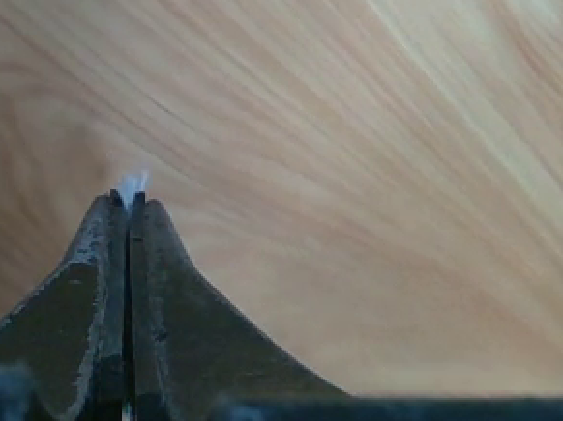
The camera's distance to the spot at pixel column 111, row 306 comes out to 96 mm.
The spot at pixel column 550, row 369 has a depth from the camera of 231 mm.
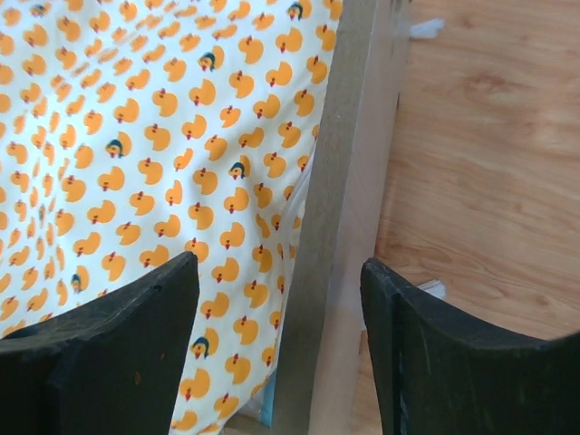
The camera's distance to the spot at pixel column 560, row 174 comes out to 343 mm.
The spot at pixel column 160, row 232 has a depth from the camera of 236 mm.
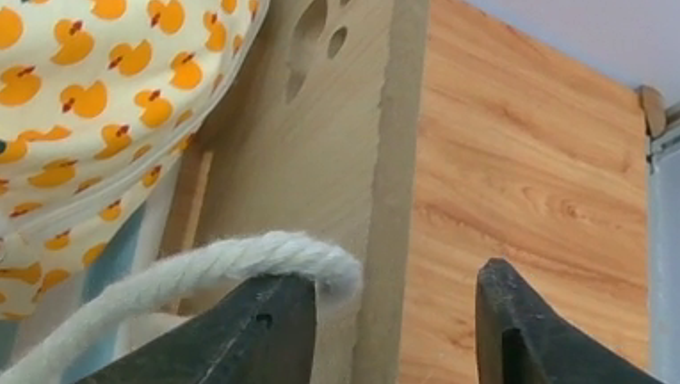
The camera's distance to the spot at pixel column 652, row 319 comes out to 595 mm.
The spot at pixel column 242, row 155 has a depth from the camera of 355 mm.
